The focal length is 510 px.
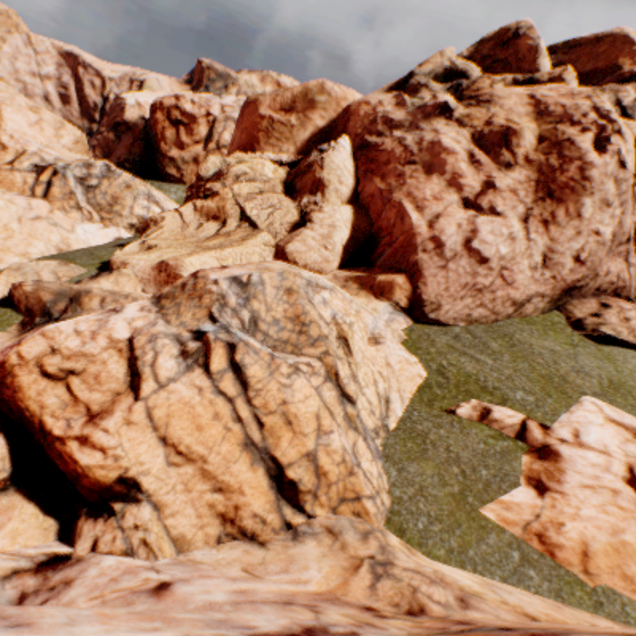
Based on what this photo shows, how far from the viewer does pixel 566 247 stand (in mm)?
12798

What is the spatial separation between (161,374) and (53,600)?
10.1 feet

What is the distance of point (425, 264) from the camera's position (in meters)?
12.3

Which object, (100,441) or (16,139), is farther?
(16,139)

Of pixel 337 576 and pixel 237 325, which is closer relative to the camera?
pixel 337 576

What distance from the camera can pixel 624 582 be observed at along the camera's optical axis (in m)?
7.82

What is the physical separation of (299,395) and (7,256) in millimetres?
9526

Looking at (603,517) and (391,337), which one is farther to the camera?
(391,337)

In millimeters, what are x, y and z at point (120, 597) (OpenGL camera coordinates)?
(-2018, -2856, -4676)

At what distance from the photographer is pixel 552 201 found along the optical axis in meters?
13.0

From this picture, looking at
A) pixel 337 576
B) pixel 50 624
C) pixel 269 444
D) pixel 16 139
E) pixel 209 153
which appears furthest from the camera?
pixel 209 153

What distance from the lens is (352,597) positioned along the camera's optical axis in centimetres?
567

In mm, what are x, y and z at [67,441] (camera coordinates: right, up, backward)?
(-3319, -1626, -6198)

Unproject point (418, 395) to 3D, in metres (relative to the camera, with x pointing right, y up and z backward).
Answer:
(1.91, -1.55, -10.20)

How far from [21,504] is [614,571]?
867cm

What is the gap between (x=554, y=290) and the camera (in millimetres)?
12720

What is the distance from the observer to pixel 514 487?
877cm

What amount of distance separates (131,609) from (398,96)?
1606 centimetres

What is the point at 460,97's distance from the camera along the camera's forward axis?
1684 cm

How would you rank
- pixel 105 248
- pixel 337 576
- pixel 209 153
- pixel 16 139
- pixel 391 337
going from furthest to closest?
pixel 209 153, pixel 16 139, pixel 105 248, pixel 391 337, pixel 337 576

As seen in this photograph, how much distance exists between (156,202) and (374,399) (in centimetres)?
2588

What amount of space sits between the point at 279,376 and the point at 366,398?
2.16m

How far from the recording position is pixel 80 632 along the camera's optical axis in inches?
104
